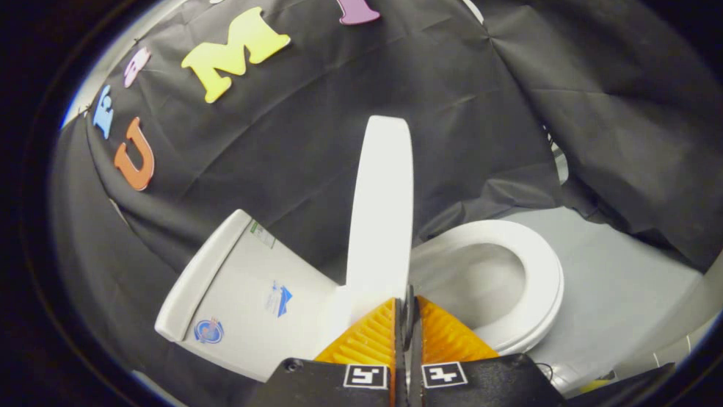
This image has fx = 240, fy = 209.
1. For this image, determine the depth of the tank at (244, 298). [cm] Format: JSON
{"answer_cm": 33}
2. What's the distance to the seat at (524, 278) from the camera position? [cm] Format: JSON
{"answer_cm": 32}
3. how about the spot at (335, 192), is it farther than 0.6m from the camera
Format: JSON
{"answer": true}
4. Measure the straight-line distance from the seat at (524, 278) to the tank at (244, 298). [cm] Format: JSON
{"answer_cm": 48}
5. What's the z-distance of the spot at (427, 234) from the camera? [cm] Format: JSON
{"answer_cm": 114}
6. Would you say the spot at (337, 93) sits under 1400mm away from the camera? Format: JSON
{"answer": true}
